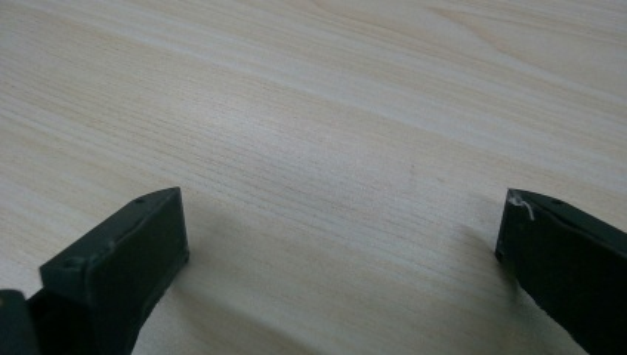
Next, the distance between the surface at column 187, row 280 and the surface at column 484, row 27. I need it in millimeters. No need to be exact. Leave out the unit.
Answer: 159
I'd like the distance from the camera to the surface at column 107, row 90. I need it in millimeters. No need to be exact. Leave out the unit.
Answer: 127
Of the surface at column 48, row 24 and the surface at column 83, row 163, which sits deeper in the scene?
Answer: surface at column 48, row 24
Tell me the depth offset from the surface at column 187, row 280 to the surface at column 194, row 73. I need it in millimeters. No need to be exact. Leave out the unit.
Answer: 35
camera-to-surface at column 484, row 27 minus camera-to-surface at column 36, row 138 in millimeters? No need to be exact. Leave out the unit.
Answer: 27
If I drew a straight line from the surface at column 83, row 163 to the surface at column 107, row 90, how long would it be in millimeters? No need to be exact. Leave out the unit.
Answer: 33
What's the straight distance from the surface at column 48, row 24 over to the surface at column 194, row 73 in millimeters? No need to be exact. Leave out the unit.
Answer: 77
